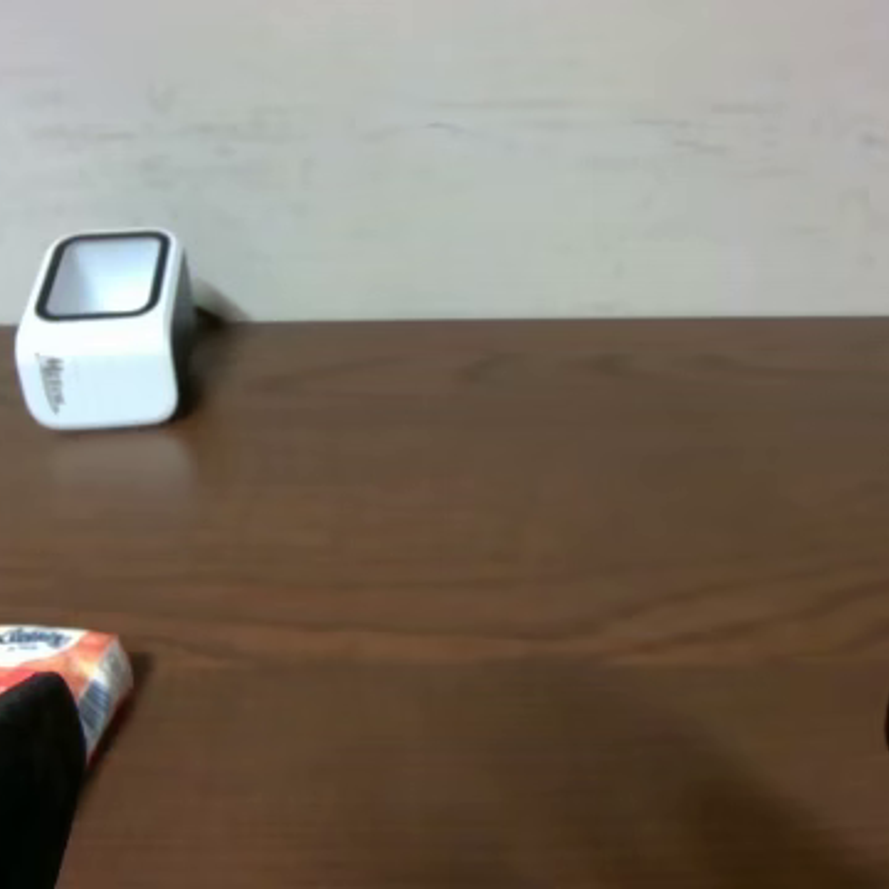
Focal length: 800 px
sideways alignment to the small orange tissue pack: 0.166 meters left
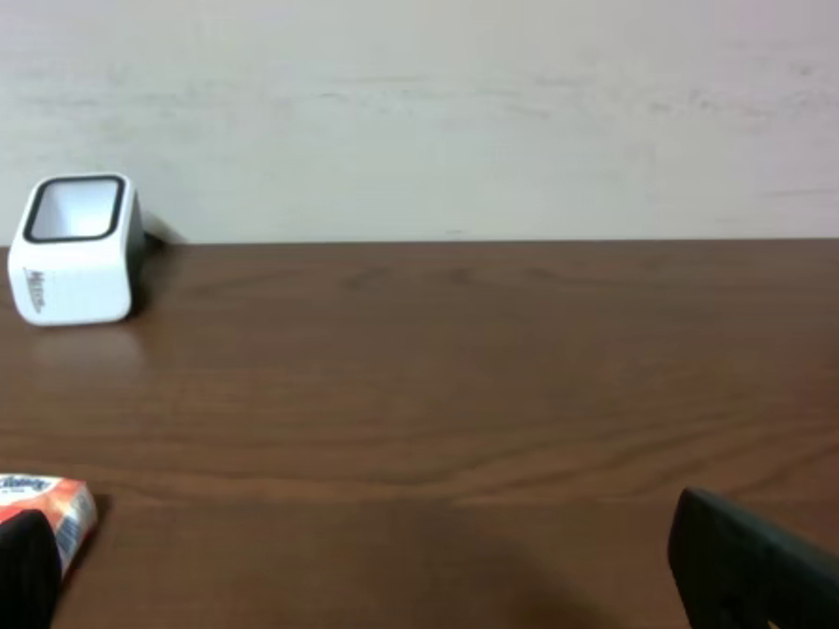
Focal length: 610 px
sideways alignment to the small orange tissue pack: 0.166 meters left
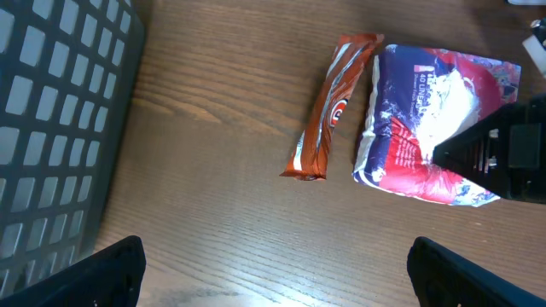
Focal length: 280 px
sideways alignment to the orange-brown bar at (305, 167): 0.030 meters right
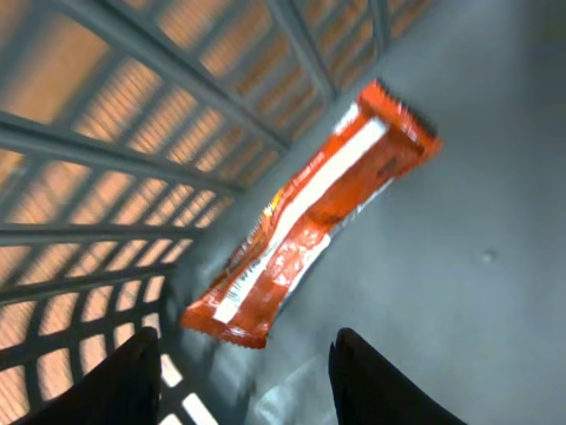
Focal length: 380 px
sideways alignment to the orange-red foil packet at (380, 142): 0.072 meters right
